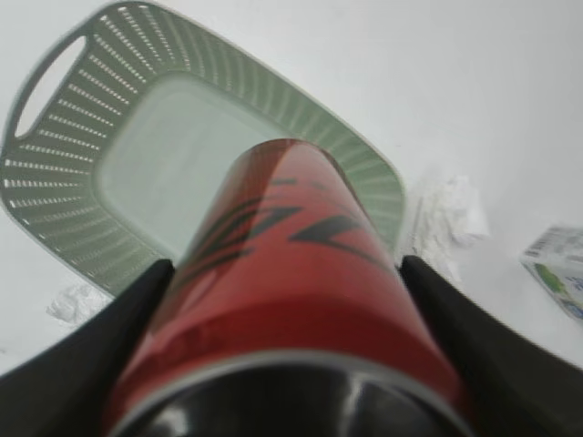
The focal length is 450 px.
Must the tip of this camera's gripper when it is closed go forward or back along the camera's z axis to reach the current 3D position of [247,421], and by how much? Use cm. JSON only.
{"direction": "back", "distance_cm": 5.4}

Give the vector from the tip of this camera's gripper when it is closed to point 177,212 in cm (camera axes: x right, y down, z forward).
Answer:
(-8.8, -1.7, 22.3)

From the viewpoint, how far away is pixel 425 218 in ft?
1.105

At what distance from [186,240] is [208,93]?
0.371 feet

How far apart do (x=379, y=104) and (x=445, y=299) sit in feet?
0.885

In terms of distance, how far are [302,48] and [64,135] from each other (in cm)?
18.2

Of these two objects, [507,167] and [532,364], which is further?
[507,167]

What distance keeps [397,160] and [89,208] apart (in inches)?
9.20

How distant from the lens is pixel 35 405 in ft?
0.202

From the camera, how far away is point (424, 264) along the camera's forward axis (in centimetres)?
11.1

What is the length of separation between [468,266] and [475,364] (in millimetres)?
291

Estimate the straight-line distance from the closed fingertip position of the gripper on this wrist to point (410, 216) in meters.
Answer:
0.233

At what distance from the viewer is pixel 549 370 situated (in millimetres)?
70

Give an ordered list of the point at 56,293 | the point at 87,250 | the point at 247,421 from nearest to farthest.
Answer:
the point at 247,421 → the point at 87,250 → the point at 56,293

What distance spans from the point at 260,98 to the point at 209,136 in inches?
1.92

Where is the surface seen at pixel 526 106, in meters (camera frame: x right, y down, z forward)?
(0.176, -0.072, 0.341)

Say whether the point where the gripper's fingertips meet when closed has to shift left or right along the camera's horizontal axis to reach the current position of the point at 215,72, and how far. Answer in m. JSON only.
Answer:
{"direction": "left", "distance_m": 0.054}

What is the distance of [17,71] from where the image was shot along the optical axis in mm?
348

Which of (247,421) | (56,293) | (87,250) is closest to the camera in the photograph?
(247,421)

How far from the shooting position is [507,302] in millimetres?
345

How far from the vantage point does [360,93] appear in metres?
0.344

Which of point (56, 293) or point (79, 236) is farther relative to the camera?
point (56, 293)

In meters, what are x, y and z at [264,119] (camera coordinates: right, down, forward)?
(-0.022, -0.062, 0.336)

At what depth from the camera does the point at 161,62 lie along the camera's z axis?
0.319m

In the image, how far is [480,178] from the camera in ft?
1.125

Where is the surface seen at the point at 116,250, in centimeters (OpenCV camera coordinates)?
(-12.8, 3.5, 32.5)

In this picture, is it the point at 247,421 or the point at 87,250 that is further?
the point at 87,250
